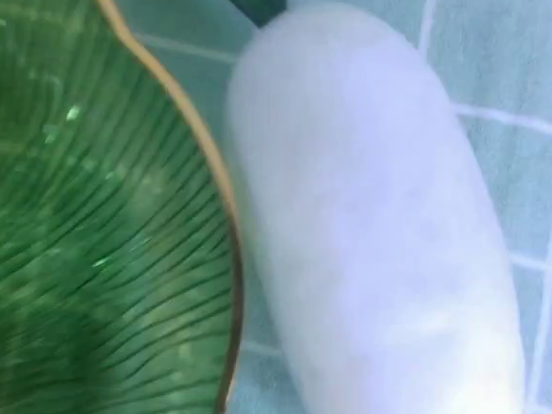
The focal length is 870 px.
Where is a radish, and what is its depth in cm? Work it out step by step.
Position in the image: (371, 256)
Edges: (251, 251), (481, 173)
Apparent size = sqrt((481 - 251)^2 + (251 - 173)^2) = 243 px
Real size ≈ 6.0 cm
Depth = focal length * real size / apparent size = 870 * 6.0 / 243 = 21.5 cm
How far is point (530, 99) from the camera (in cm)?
26.7
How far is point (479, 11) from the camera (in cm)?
27.0
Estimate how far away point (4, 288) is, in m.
0.247
